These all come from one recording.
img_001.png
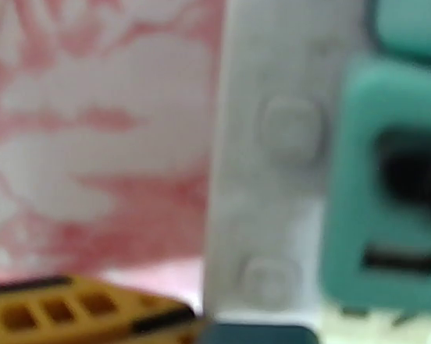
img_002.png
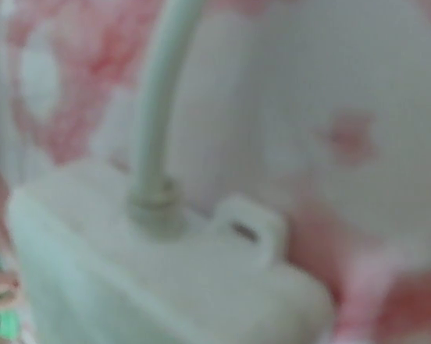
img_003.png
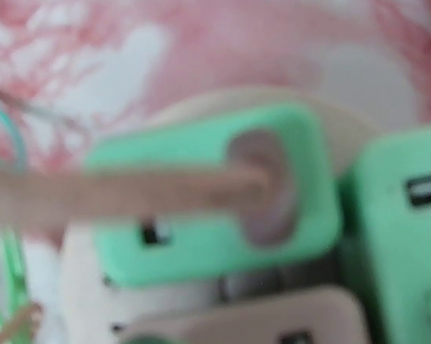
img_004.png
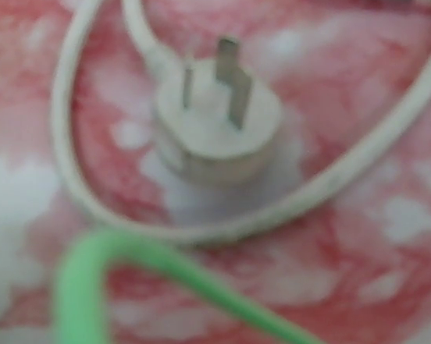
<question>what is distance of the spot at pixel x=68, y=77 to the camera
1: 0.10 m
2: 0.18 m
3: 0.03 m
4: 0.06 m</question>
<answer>2</answer>
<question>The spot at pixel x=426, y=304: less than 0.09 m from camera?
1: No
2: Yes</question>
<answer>1</answer>
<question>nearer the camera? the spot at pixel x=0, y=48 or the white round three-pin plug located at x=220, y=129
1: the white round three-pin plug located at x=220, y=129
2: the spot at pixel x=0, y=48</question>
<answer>1</answer>
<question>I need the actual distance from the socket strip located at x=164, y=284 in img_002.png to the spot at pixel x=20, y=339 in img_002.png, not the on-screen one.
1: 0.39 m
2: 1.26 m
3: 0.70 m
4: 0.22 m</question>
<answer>4</answer>
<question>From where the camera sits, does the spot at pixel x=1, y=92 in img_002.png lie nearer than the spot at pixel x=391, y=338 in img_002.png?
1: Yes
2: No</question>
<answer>2</answer>
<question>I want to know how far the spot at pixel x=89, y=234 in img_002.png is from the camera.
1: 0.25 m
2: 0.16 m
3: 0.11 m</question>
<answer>3</answer>
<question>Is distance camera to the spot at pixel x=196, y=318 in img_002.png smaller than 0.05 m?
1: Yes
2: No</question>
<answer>2</answer>
